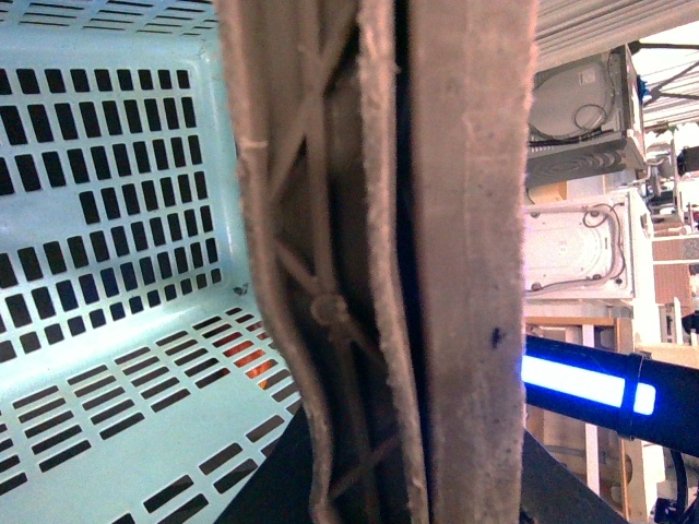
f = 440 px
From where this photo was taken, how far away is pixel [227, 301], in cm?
18.8 centimetres
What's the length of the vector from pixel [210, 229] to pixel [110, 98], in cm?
6.0 centimetres
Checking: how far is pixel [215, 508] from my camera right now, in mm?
111 millimetres
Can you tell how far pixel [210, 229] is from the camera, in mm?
182 millimetres
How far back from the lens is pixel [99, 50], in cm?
13.9 centimetres
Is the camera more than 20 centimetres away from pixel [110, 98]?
no
